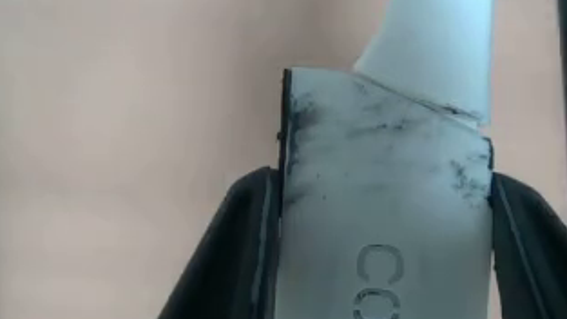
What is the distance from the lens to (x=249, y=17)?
392 mm

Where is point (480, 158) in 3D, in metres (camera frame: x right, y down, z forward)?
(0.041, 0.000, 0.119)

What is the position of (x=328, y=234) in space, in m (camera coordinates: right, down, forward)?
(0.009, 0.015, 0.117)

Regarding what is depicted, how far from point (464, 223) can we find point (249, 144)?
9.64 inches

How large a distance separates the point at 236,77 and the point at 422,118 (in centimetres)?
26.4

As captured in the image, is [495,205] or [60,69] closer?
[495,205]

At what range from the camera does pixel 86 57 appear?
15.50 inches

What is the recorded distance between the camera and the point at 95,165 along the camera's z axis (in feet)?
1.180

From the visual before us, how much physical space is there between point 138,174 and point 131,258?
5.0 cm

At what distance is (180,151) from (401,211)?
0.255m

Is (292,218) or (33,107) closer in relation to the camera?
(292,218)

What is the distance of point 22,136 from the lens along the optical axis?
37.4 cm

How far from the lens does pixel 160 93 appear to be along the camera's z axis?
37.5cm

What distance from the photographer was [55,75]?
39.0 cm

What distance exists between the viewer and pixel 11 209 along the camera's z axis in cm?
35.4

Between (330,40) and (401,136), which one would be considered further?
(330,40)

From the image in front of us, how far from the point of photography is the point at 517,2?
373 mm

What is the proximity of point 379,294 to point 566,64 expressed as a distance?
0.962ft

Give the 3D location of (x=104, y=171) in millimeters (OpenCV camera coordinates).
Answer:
(-103, 8, 357)

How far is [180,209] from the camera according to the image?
34.1cm

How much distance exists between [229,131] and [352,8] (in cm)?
11.5
